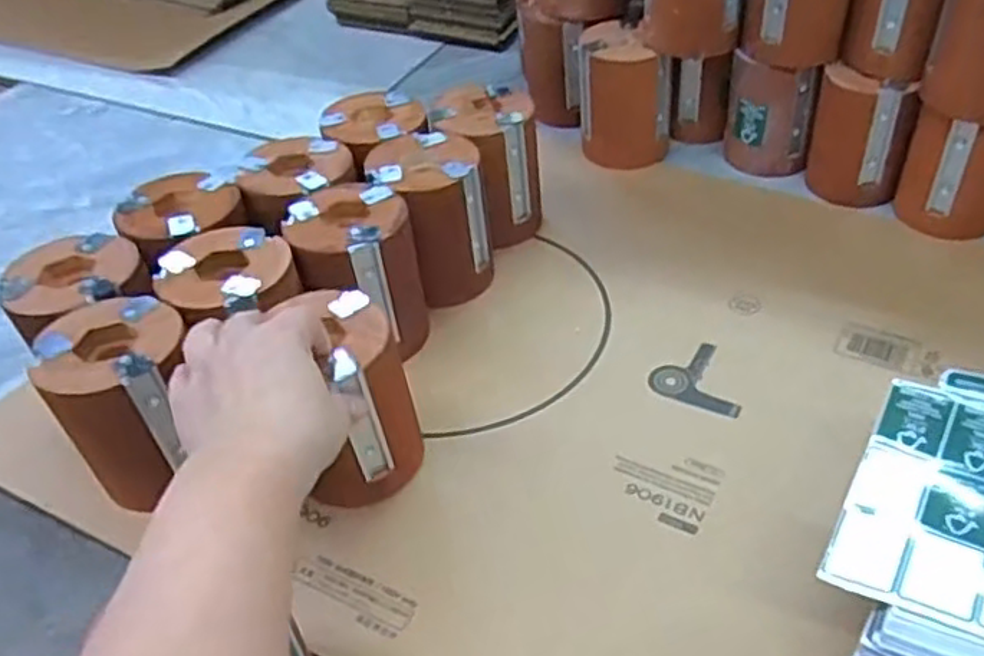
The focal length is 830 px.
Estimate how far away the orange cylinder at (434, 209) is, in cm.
59.9
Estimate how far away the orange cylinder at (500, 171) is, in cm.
64.6
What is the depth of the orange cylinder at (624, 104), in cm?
73.2
